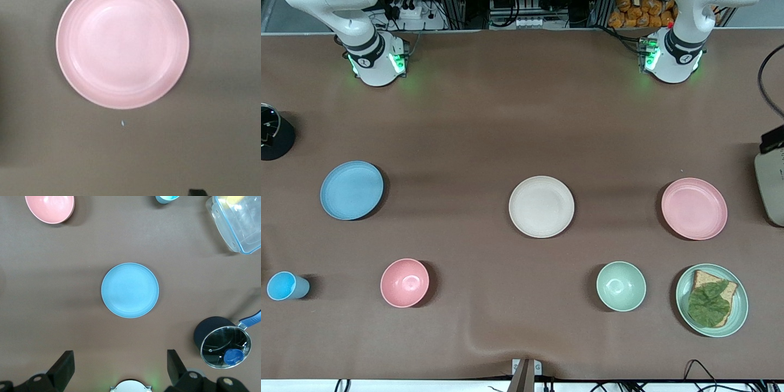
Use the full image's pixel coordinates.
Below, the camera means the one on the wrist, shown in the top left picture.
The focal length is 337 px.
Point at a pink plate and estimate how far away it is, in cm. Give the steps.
Position in the image: (122, 43)
Edge pixels: (58, 27), (187, 60)
Span in pixels = √((187 - 58)² + (60 - 27)²) = 133 px
Actual span ≈ 20.1 cm
Depth = focal length · actual span / span in pixels = 337 · 20.1 / 133 = 50.9 cm
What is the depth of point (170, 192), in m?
0.60
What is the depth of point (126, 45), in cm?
52.3
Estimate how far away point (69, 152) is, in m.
0.58
